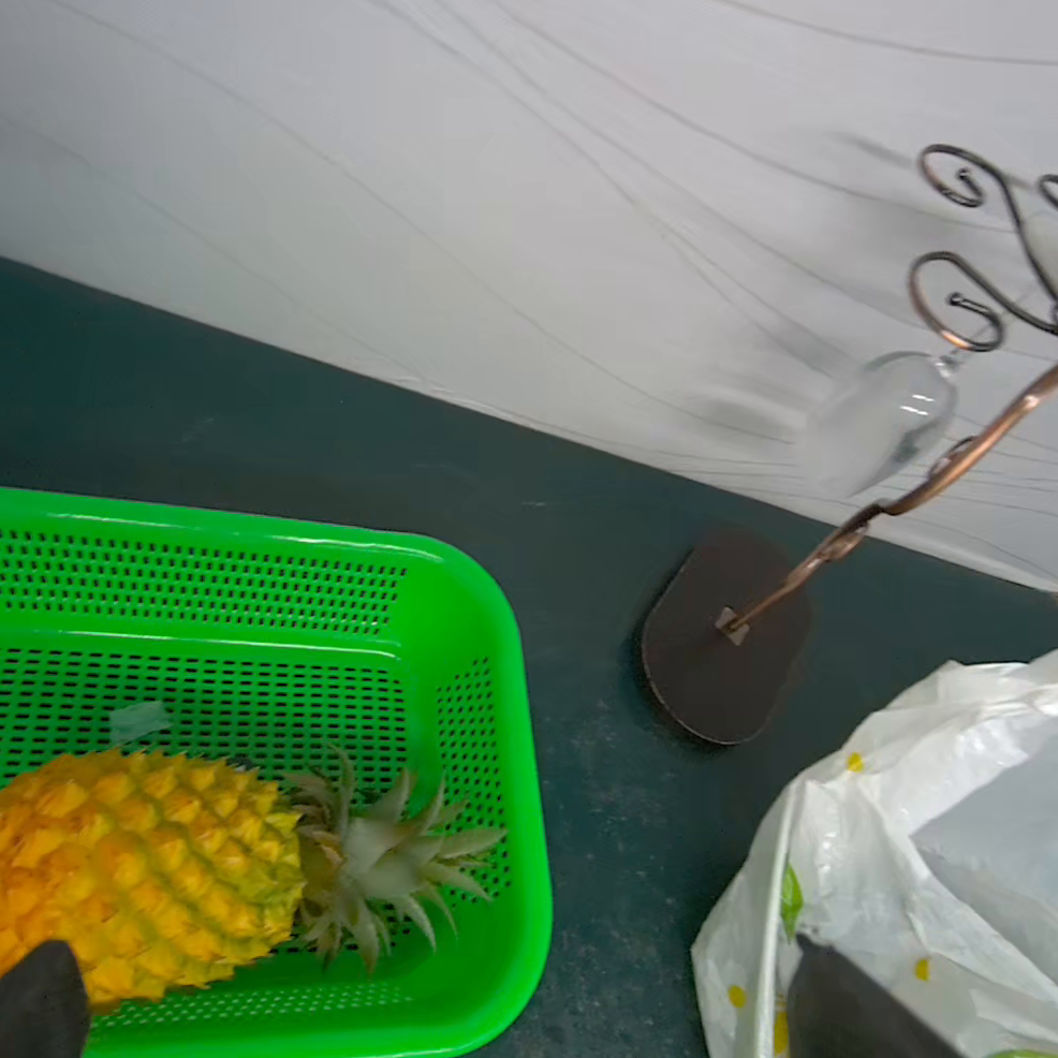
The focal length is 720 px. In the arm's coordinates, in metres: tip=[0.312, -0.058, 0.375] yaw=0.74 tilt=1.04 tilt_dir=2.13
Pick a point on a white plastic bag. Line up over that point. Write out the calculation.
White plastic bag: pixel (1013, 753)
Going straight down, the gripper lands at: (256, 1036)
Offset right in the picture ~ 0.336 m
Offset up in the picture ~ 0.107 m
Picture right, in the arm's axes = (cos(yaw), sin(yaw)) = (cos(0.74), sin(0.74)) = (0.738, 0.674)
Picture up, in the arm's axes = (-sin(yaw), cos(yaw)) = (-0.674, 0.738)
Move = offset right * picture right + offset up * picture up = 0.336 * (0.738, 0.674) + 0.107 * (-0.674, 0.738) = (0.176, 0.305) m
Goal = tip + move = (0.312, -0.058) + (0.176, 0.305) = (0.488, 0.247) m
Length of the move = sqrt(0.176**2 + 0.305**2) = 0.352 m
Lined up to begin with (within 0.02 m)? 0.352 >= 0.02, so no
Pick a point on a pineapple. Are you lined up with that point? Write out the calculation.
Pineapple: pixel (147, 856)
Going straight down, the gripper lands at: (256, 1036)
Offset right in the picture ~ -0.056 m
Offset up in the picture ~ 0.063 m
Picture right, in the arm's axes = (cos(yaw), sin(yaw)) = (cos(0.74), sin(0.74)) = (0.738, 0.674)
Picture up, in the arm's axes = (-sin(yaw), cos(yaw)) = (-0.674, 0.738)
Move = offset right * picture right + offset up * picture up = -0.056 * (0.738, 0.674) + 0.063 * (-0.674, 0.738) = (-0.084, 0.009) m
Goal = tip + move = (0.312, -0.058) + (-0.084, 0.009) = (0.228, -0.049) m
Length of the move = sqrt((-0.084)**2 + 0.009**2) = 0.084 m
Lined up (within 0.02 m)? 0.084 >= 0.02, so no
